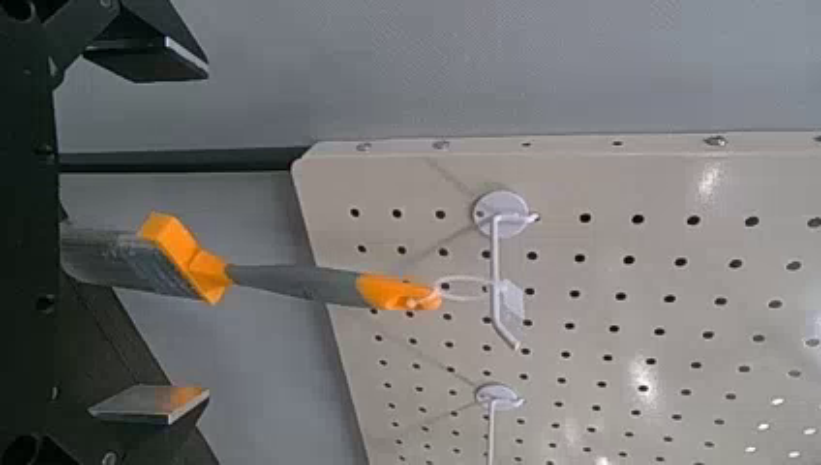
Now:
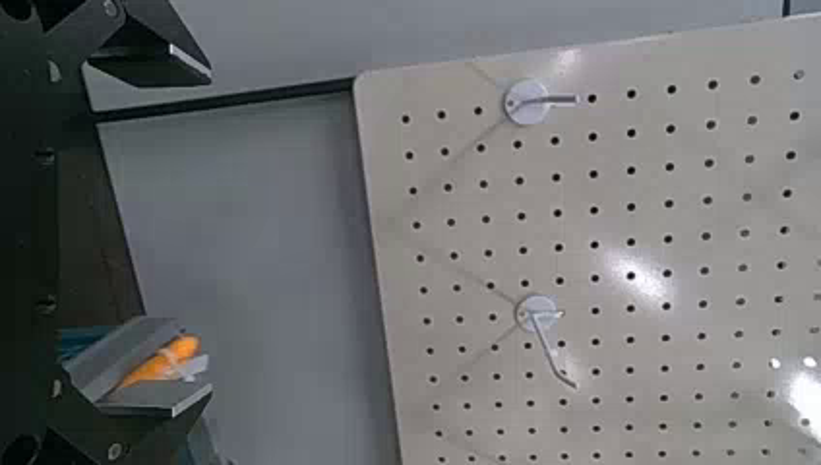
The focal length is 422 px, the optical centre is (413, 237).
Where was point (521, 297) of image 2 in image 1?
[482, 383]
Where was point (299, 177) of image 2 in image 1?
[252, 235]
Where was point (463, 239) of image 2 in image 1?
[423, 329]
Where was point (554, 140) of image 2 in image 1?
[531, 255]
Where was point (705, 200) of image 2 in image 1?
[706, 334]
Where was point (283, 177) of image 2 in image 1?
[236, 233]
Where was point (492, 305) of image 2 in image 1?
[452, 384]
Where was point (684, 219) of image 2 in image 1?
[674, 348]
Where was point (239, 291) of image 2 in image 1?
[212, 321]
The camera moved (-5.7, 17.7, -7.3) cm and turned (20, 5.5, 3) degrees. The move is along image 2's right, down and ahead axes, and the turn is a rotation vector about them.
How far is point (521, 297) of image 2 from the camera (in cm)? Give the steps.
Match in image 1: (482, 383)
Lens distortion: small
With the camera's turn undone = (482, 383) rotated by (-20, -5.5, -3) degrees = (464, 572)
Parallax in y = 572 - 297 = 275 px
Pixels from centre = 572 - 237 = 335 px
Depth = (focal length · move down - pixels from centre · move ahead) / parallax = (422 · 17.7 - 335 · (-7.3)) / 275 = (7469.4 - (-2445.5)) / 275 = 9914.9 / 275 = 36.1 cm
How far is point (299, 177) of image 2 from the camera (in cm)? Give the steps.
Match in image 1: (252, 235)
Lens distortion: small
With the camera's turn undone = (252, 235) rotated by (-20, -5.5, -3) degrees = (195, 403)
Parallax in y = 403 - 177 = 226 px
Pixels from centre = 403 - 237 = 166 px
Depth = (focal length · move down - pixels from centre · move ahead) / parallax = (422 · 17.7 - 166 · (-7.3)) / 226 = (7469.4 - (-1211.8)) / 226 = 8681.2 / 226 = 38.4 cm
